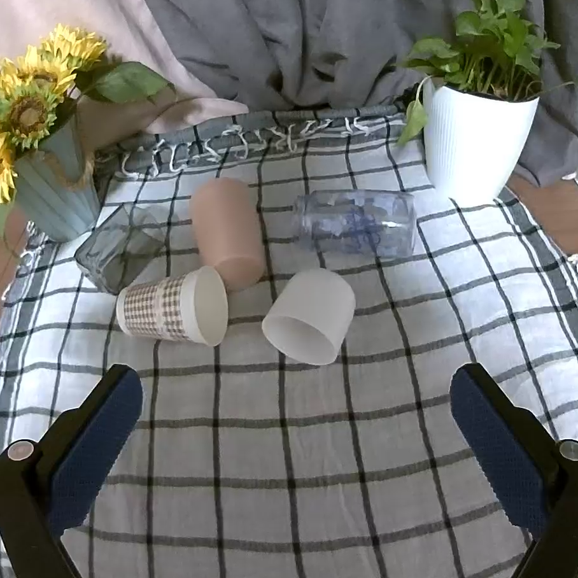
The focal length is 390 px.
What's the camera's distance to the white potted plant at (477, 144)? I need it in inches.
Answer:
15.1
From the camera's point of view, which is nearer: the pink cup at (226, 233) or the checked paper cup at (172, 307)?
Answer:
checked paper cup
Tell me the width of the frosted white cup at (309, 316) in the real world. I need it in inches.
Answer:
2.5
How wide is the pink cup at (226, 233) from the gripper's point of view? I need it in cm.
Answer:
6.7
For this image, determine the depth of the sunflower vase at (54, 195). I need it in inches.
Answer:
16.6
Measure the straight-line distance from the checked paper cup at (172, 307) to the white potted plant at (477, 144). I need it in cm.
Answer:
35.0
